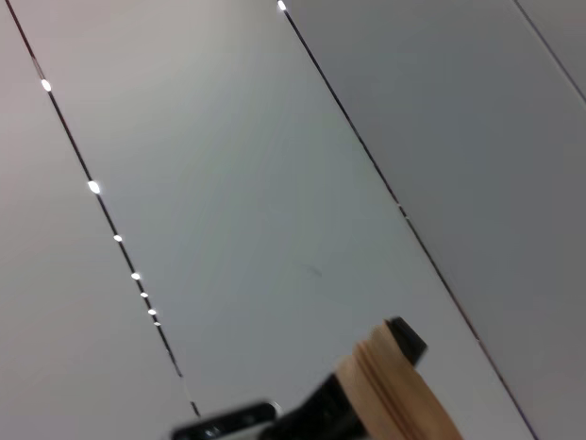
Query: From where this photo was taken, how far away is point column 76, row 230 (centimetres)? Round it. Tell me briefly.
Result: About 87 cm from the camera.
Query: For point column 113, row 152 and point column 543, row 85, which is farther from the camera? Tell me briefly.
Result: Point column 113, row 152 is the farther one.
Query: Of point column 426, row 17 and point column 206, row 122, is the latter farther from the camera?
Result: yes
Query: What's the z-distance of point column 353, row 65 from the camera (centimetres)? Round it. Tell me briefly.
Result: Looks like 92 cm.
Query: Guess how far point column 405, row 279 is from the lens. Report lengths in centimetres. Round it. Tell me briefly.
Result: 92 cm.
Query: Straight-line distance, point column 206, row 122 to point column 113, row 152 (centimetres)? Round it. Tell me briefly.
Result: 16 cm
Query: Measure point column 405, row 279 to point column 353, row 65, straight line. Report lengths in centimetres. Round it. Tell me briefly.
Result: roughly 35 cm
